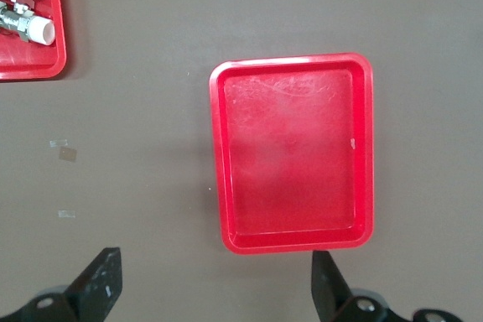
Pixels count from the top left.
Question: Looking at the image, does the red tray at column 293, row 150 sit to the right of the end effector? Answer yes or no.
Answer: yes

Question: What's the approach distance from the fingertips to the red tray?
Answer: 40.5 cm

